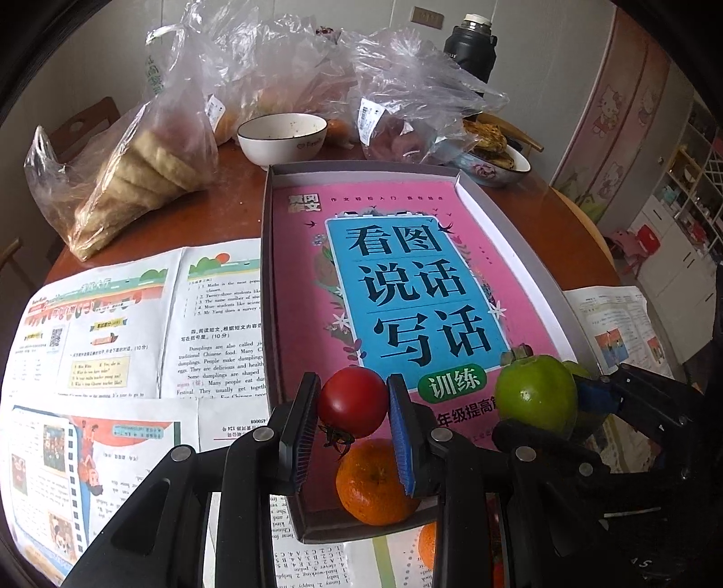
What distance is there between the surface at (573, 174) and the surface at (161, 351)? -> They're about 201.7 cm apart.
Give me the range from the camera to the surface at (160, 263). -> Maybe 21.2 cm.
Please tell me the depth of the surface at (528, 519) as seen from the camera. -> Roughly 4.2 cm from the viewpoint.
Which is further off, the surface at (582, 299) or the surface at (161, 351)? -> The surface at (582, 299).
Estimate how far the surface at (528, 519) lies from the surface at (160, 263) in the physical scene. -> That's roughly 29.5 cm.
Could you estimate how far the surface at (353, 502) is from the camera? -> I'd say 9.7 cm.
